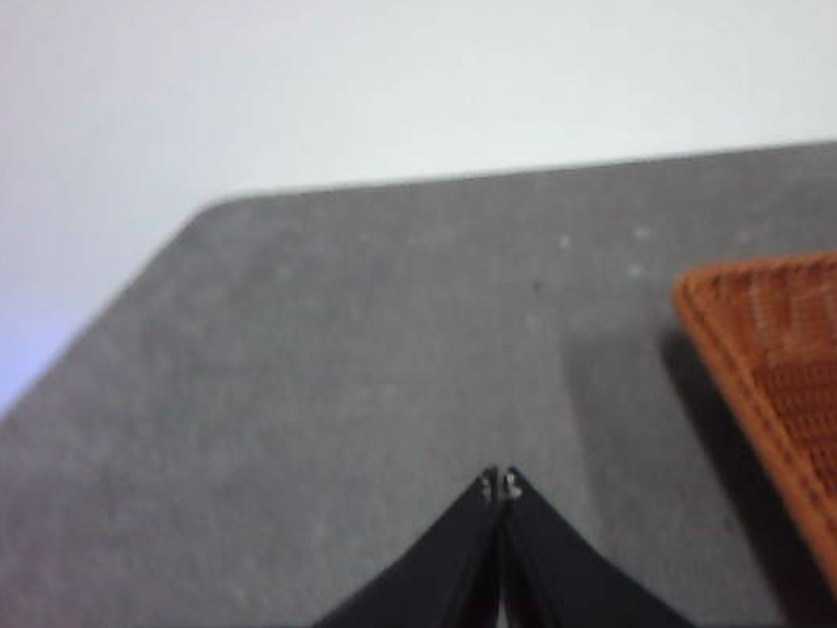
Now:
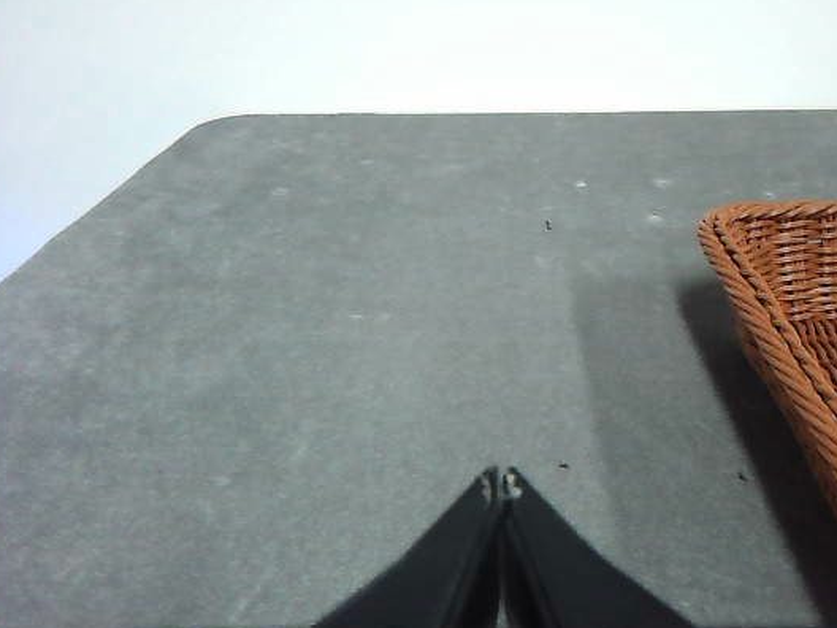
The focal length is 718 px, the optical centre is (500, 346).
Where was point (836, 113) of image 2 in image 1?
[804, 148]
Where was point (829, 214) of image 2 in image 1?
[792, 268]
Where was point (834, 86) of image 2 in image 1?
[800, 123]
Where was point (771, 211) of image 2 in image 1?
[738, 270]
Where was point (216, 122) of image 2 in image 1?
[216, 206]
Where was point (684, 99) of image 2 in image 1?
[658, 146]
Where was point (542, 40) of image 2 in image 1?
[520, 104]
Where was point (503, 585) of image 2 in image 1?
on the gripper
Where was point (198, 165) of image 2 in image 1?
[205, 251]
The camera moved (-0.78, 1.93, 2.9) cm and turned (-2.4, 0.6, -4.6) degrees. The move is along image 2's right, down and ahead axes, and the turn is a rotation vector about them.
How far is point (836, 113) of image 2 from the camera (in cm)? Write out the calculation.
Match in image 1: (804, 148)
Lens distortion: small
Corrected for the turn = (804, 148) rotated by (2.4, -0.6, 4.6) degrees = (815, 141)
Disparity in y = 141 - 113 = 28 px
Pixels from centre = 141 - 346 = -205 px
Depth = (focal length × move down - pixels from centre × move ahead) / disparity = (718 × 1.93 - (-205) × 2.9) / 28 = (1385.74 - (-594.5)) / 28 = 1980.24 / 28 = 70.7 cm
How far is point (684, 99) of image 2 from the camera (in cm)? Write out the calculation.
Match in image 1: (658, 146)
Lens distortion: small
Corrected for the turn = (658, 146) rotated by (2.4, -0.6, 4.6) degrees = (669, 127)
Disparity in y = 127 - 99 = 28 px
Pixels from centre = 127 - 346 = -219 px
Depth = (focal length × move down - pixels from centre × move ahead) / disparity = (718 × 1.93 - (-219) × 2.9) / 28 = (1385.74 - (-635.1)) / 28 = 2020.84 / 28 = 72.2 cm
